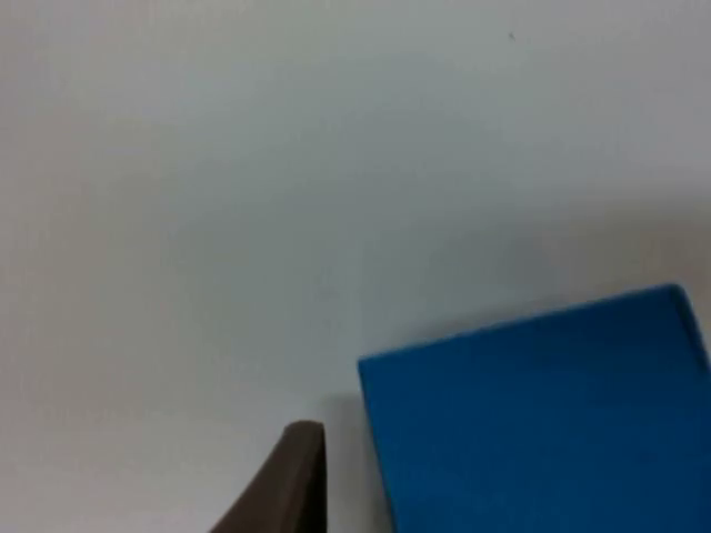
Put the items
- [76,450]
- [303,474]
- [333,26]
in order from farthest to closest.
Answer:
[333,26] > [76,450] > [303,474]

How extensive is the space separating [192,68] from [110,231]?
1.71 inches

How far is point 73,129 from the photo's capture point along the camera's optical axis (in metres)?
0.157

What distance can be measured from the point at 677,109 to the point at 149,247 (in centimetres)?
12.6

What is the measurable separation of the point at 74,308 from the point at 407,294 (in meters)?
0.073

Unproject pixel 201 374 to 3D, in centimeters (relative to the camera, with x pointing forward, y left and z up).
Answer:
(14.6, 3.3, -1.9)

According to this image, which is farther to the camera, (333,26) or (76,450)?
(333,26)

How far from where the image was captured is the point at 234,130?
6.21 inches

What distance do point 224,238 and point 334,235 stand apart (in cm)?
2.5

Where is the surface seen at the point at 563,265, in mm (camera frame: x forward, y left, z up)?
(152, -47, 4)

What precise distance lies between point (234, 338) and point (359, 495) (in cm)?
4.3

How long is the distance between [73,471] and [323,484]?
0.064 m

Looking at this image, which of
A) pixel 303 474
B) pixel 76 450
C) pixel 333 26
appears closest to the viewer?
pixel 303 474

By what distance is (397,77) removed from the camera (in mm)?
161

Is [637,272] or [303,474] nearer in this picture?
[303,474]

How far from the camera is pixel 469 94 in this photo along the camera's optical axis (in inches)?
6.31

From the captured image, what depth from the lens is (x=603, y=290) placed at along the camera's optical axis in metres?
0.151

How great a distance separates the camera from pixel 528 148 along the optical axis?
6.20 inches

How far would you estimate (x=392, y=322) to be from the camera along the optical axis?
0.149 m

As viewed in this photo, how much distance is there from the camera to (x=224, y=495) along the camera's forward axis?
0.141 meters

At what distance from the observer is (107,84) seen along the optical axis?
16.0cm

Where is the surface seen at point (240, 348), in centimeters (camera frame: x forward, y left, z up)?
(14.7, 2.5, -1.4)

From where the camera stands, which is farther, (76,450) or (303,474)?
(76,450)
